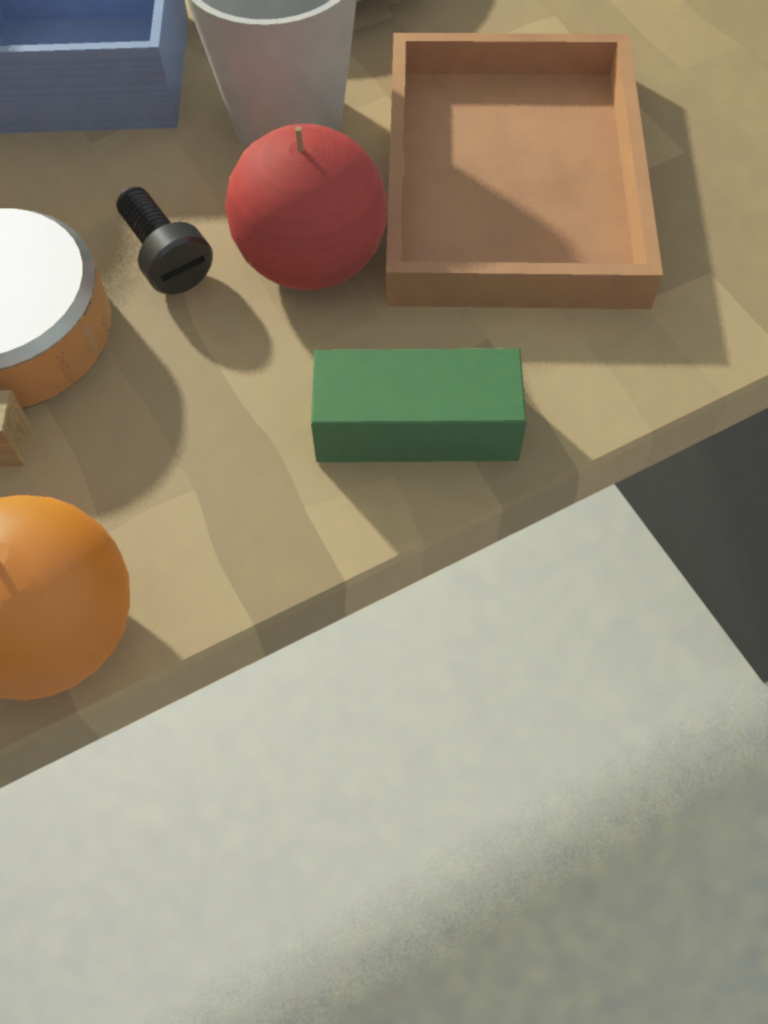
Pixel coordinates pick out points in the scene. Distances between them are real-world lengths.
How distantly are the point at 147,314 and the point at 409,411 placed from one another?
0.135 m

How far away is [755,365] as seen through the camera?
0.416m

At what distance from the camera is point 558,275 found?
0.414 metres

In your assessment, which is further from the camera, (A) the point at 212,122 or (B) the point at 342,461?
(A) the point at 212,122

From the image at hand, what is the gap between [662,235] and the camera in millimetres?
451

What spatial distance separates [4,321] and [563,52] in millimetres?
296

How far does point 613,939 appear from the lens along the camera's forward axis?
1.013m

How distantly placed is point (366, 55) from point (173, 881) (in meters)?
0.843

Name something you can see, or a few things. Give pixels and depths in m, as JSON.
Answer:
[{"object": "bolt", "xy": [165, 244], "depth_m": 0.412}, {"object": "block", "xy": [418, 405], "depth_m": 0.374}]

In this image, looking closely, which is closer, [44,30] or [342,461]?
[342,461]

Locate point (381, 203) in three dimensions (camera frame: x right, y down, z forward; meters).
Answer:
(-0.001, -0.125, 0.408)

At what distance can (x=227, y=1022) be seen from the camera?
0.982 meters

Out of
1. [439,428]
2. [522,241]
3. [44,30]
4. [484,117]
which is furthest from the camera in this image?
[44,30]

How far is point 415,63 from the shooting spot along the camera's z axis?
496 mm

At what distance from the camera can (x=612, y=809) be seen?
1.075m

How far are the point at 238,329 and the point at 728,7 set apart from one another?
1.057 ft

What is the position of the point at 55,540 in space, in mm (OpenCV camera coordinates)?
(-103, 9, 315)

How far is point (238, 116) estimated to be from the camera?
46.3 cm
